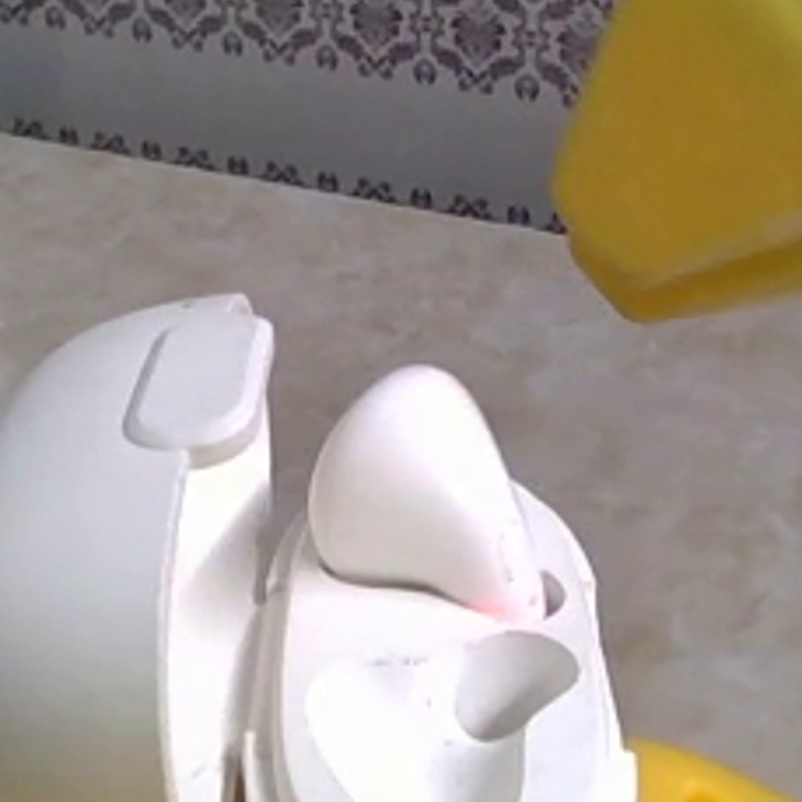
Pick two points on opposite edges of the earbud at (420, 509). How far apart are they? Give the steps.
Real size ≈ 1.3 cm
Edges: (313, 545), (509, 480)
Size in pixels = √((509 - 313)² + (545 - 480)²) = 206 px
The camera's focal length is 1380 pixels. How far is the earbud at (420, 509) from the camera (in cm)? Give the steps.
Distance = focal length · real size / size in pixels = 1380 · 1.3 / 206 = 8.7 cm
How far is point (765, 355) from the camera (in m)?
0.609
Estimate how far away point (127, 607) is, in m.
0.063
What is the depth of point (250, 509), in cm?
8.1
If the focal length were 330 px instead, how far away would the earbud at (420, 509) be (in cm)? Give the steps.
Distance = focal length · real size / size in pixels = 330 · 1.3 / 206 = 2.1 cm
